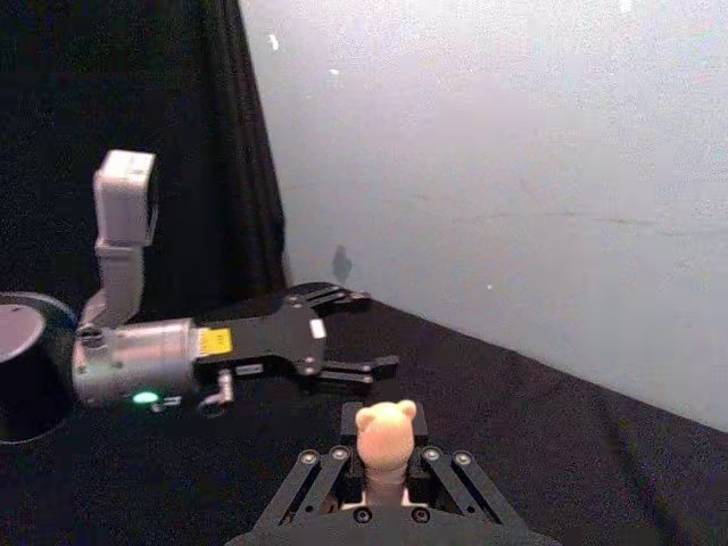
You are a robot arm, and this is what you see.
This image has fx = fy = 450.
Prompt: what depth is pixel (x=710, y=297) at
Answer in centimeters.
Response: 38 cm

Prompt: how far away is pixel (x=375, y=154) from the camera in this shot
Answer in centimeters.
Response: 68 cm

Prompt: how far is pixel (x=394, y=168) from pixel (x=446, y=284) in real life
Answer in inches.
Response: 7 in

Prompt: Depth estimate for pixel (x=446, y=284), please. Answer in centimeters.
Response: 63 cm

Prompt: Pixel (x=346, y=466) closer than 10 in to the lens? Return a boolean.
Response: true

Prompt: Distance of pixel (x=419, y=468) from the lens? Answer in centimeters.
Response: 13 cm

